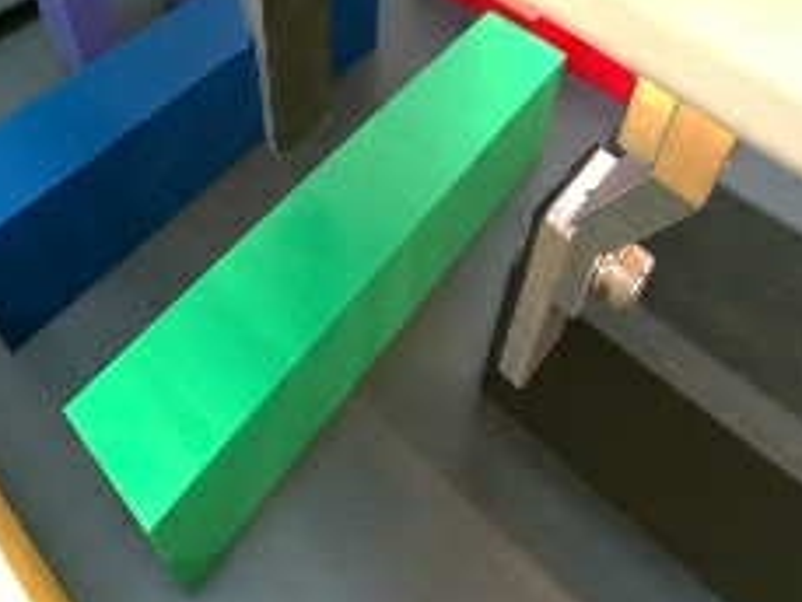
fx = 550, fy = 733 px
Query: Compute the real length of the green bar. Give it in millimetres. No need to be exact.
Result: It comes to about 197 millimetres.
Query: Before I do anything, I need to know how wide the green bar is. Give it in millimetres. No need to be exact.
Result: 52 millimetres
